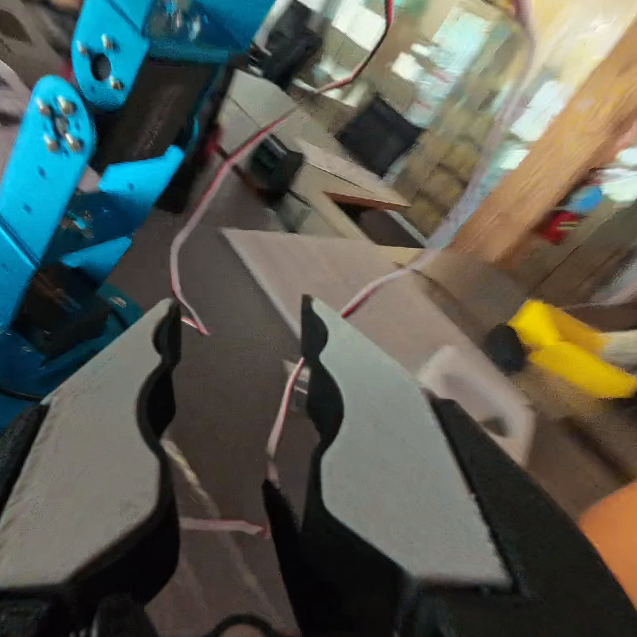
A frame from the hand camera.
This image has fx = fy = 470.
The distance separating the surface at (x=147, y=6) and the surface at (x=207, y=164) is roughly 58.4 cm.
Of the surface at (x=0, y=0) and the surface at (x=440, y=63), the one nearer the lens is the surface at (x=0, y=0).
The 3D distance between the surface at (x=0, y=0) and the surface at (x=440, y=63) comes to 372.0 cm.
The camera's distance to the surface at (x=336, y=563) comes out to 7.0 cm.
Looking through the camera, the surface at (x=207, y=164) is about 67.1 cm away.
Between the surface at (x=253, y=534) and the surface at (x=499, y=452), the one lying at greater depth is the surface at (x=253, y=534).
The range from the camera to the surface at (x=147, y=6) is 11.7 cm.
